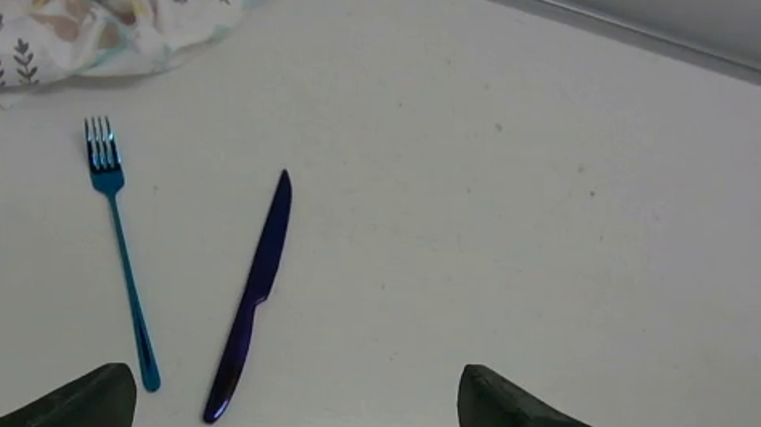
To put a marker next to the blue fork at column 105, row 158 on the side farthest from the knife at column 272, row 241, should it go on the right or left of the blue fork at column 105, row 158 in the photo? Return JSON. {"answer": "left"}
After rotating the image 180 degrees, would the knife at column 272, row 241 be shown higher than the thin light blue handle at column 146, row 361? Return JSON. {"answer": "no"}
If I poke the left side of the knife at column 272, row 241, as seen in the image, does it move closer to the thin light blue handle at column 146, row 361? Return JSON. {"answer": "no"}
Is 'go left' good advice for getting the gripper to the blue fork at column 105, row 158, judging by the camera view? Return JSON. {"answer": "yes"}
